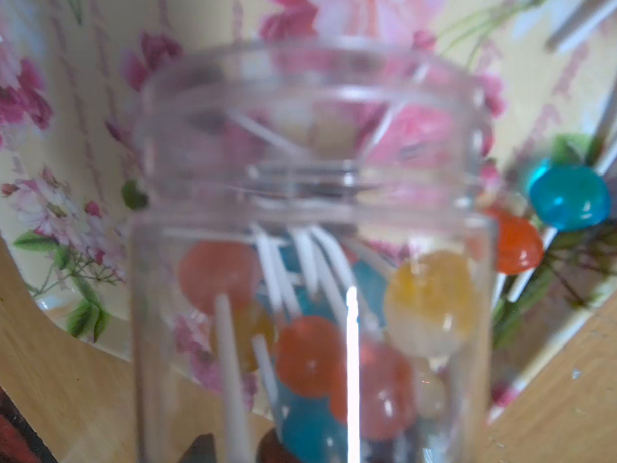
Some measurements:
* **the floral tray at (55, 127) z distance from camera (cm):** 11.8
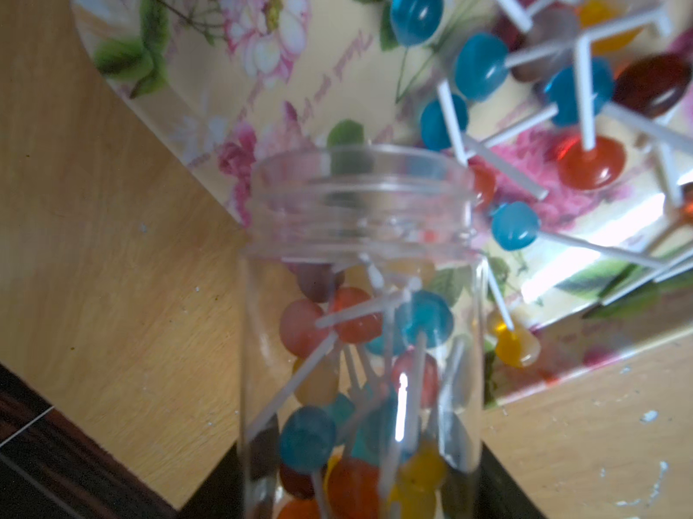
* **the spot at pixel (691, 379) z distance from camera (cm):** 10.4
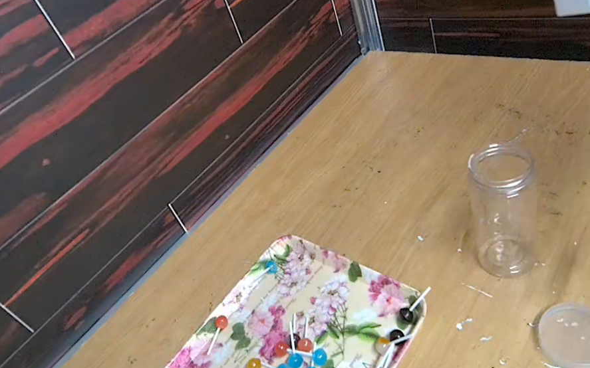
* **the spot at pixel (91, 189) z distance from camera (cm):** 55.0
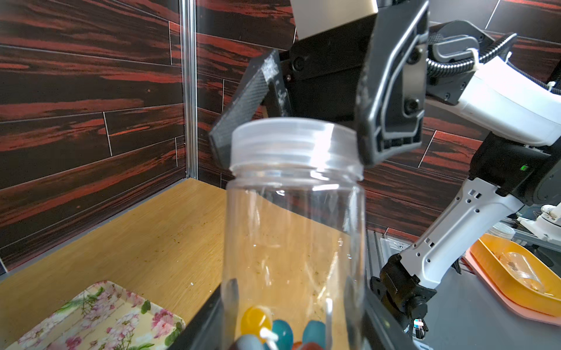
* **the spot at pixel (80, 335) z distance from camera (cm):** 31.8
